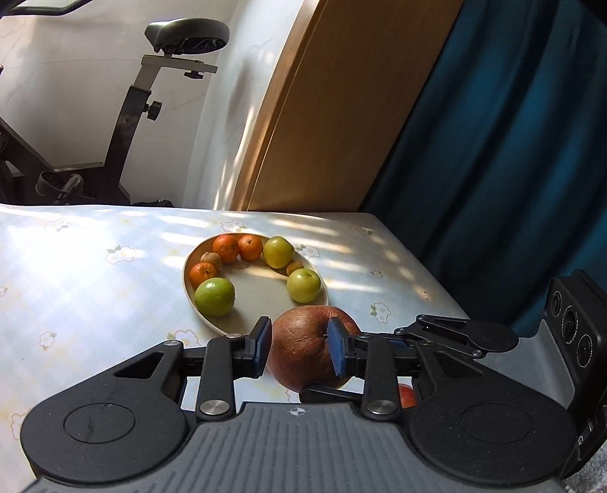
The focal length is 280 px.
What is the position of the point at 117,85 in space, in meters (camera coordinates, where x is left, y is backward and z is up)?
(0.614, -0.685, 0.582)

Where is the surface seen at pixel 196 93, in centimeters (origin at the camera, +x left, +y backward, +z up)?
(36.7, -85.4, 58.6)

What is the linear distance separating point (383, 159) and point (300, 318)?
0.584 meters

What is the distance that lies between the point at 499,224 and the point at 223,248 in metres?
0.575

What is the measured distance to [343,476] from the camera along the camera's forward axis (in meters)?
0.040

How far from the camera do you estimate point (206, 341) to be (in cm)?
30.2

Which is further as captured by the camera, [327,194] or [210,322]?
[327,194]

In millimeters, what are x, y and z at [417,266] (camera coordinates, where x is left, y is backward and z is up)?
(-273, -612, -22)

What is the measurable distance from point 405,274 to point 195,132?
2.942ft

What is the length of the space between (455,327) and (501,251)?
18.94 inches

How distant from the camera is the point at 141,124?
0.833 metres

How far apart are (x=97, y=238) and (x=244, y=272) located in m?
0.233

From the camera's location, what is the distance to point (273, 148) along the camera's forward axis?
50.0 cm

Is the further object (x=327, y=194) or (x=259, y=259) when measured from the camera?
(x=327, y=194)

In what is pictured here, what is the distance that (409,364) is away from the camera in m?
0.092

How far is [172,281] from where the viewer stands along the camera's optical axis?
34.5 cm

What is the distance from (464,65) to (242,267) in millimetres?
662

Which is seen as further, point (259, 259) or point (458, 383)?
point (259, 259)

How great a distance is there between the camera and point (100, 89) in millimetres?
659

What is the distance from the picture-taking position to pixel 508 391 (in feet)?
0.181

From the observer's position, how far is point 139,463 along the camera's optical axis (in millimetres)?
38

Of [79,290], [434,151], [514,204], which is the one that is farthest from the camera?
[434,151]

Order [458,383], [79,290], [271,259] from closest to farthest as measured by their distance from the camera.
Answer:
1. [458,383]
2. [79,290]
3. [271,259]
